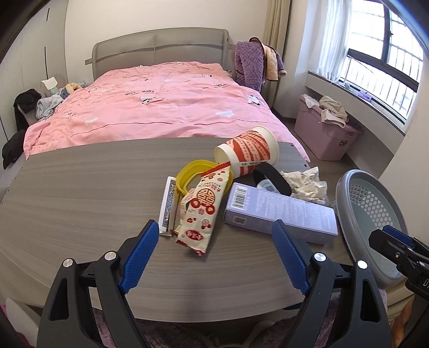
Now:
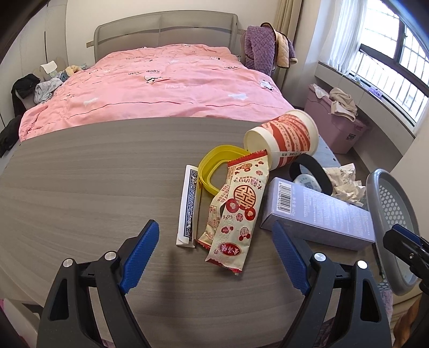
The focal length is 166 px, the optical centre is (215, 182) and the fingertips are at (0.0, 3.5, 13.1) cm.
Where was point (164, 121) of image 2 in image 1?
[155, 141]
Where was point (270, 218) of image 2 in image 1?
[227, 213]
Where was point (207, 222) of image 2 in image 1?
[180, 217]
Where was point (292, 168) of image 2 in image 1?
[255, 175]
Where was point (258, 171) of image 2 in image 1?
[219, 178]
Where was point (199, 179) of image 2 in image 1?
[177, 186]
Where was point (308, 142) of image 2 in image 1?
[267, 152]
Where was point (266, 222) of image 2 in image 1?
[226, 217]
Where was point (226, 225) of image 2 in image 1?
[191, 217]
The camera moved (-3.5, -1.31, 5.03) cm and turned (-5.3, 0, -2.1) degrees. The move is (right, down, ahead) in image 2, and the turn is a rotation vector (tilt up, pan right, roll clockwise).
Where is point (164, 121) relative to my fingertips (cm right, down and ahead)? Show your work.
Same point in image 1: (155, 141)
Lens distortion: too large to triangulate
Depth by eye ≈ 25.0 cm
Right of the camera ≈ -8.4 cm
Down from the camera ≈ -10.2 cm
Offset = (right, down, depth) - fingertips = (-8.4, -10.2, 25.0) - (0.0, 3.5, 13.1) = (-8.4, -13.7, 11.9) cm
If I closed now, would that point be between the fingertips? no
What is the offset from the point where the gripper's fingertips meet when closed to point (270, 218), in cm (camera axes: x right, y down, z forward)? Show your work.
Same point in image 1: (227, 213)
Lens distortion: small
Without the rotation = (227, 213) rotated by (5.3, 0, 2.1) degrees = (226, 198)
Shift in x = 226 - 270 = -44 px
Pixels from centre = 226 - 215 = 11 px
Depth = (focal length × move right - pixels from centre × move ahead) / shift = (166 × (-3.5) - 11 × 5.03) / (-44) = (-581 - 55.33) / (-44) = -636.33 / (-44) = 14.5 cm
Right of the camera ≈ 5.1 cm
Down from the camera ≈ 3.3 cm
Offset = (right, down, depth) - fingertips = (5.1, 3.3, 14.5) - (0.0, 3.5, 13.1) = (5.1, -0.2, 1.4) cm
If I closed now, would that point be between the fingertips? no
